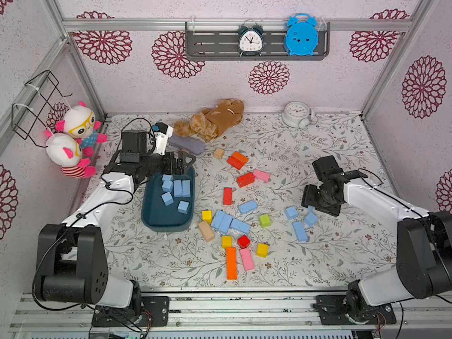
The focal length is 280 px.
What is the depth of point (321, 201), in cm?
78.4
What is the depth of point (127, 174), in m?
0.615
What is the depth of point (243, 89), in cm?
119.6
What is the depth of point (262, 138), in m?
1.159
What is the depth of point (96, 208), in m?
0.503
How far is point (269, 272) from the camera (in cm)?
82.3
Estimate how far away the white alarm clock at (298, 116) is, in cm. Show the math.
Edge pixels: (289, 126), (308, 106)
Physical span ≈ 12.3 cm
Span in pixels = √((308 - 289)² + (126 - 106)²) = 28 px
Distance from the camera = focal length · physical span / span in pixels = 280 · 12.3 / 28 = 123.0 cm
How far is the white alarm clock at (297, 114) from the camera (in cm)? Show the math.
Edge pixels: (286, 103), (308, 126)
Physical span ≈ 14.0 cm
Span in pixels = √((308 - 286)² + (126 - 103)²) = 32 px
Distance from the camera = focal length · physical span / span in pixels = 280 · 14.0 / 32 = 122.5 cm
